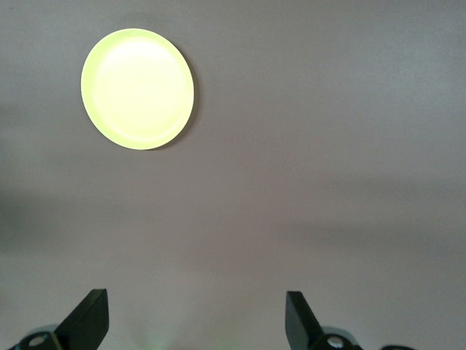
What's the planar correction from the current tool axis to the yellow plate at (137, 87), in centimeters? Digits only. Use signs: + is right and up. (-12.1, 18.5)
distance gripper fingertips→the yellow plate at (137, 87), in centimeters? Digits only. 41.7
